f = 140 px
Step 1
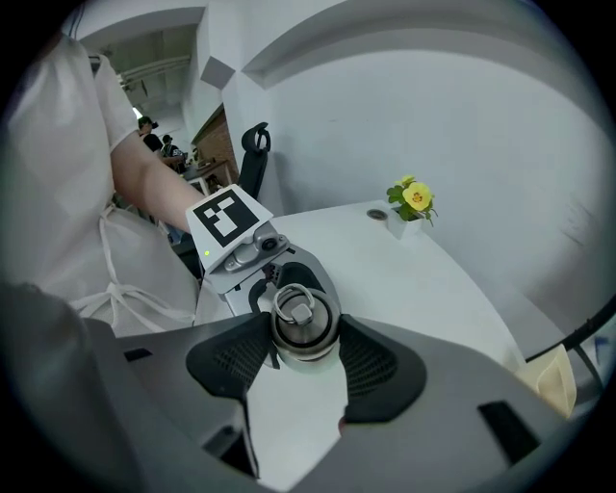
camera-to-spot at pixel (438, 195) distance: 0.42 metres
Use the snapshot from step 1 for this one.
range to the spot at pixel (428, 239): 0.34 metres
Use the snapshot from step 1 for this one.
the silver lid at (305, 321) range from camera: 0.09 metres
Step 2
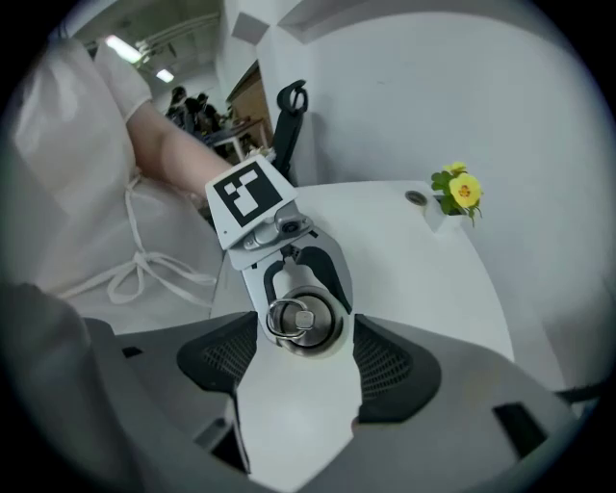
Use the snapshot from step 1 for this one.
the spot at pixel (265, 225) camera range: 0.16 metres
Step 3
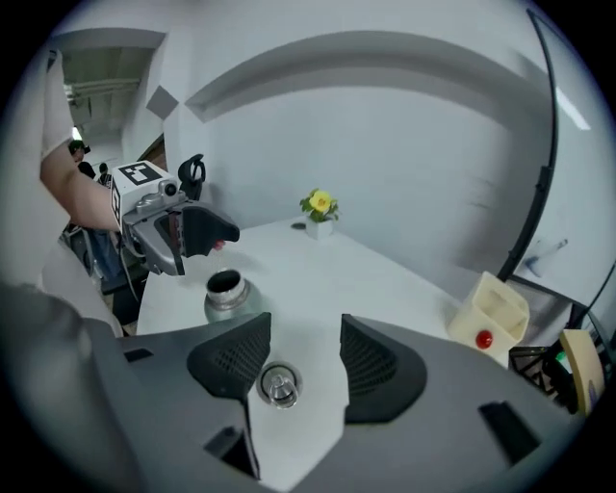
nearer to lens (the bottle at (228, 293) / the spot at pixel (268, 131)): the bottle at (228, 293)
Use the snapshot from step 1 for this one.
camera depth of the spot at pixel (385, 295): 0.24 metres
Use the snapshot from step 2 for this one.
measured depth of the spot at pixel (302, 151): 0.98 metres
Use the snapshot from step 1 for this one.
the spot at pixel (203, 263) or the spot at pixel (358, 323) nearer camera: the spot at pixel (358, 323)
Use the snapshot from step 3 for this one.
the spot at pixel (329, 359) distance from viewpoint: 0.18 metres
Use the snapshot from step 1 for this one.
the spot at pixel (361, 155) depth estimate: 0.56 metres
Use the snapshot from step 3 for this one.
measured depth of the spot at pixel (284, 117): 0.56 metres
